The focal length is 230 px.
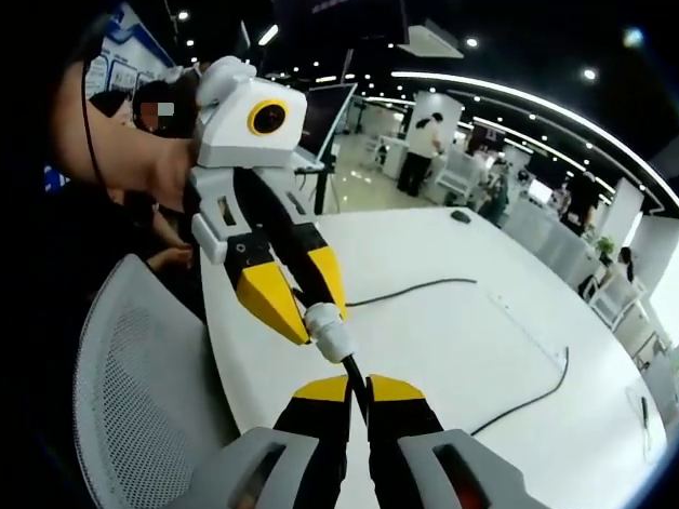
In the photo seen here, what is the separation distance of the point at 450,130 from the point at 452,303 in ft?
17.644

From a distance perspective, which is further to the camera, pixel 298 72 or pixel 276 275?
pixel 298 72

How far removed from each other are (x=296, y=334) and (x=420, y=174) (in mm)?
3713

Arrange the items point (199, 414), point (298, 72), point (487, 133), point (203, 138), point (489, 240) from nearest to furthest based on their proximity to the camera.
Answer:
point (203, 138) → point (199, 414) → point (489, 240) → point (487, 133) → point (298, 72)

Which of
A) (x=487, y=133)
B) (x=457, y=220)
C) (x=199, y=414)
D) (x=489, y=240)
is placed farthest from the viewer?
(x=487, y=133)

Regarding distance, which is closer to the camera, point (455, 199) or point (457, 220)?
point (457, 220)

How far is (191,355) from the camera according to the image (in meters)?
0.245

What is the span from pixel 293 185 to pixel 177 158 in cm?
10.1

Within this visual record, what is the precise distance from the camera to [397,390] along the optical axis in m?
0.083

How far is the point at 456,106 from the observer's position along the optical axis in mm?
4043

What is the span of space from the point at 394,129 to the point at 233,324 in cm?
562.7

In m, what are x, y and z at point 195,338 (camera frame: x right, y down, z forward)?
(-0.215, 0.121, 0.273)

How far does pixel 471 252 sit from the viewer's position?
65.3 cm

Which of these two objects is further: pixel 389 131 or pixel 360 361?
pixel 389 131

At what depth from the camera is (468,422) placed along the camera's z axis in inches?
8.83

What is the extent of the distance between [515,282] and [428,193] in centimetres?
307.1

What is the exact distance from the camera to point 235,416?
20.4 cm

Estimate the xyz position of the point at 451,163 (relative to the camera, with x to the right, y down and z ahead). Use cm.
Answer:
(141.3, -118.4, 252.4)

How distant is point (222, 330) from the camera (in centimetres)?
30.3

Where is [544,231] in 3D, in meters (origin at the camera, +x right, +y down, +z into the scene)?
(0.961, -0.124, 0.755)

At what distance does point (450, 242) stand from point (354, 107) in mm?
5703

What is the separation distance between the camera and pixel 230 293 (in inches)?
14.45

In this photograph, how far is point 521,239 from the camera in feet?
2.805
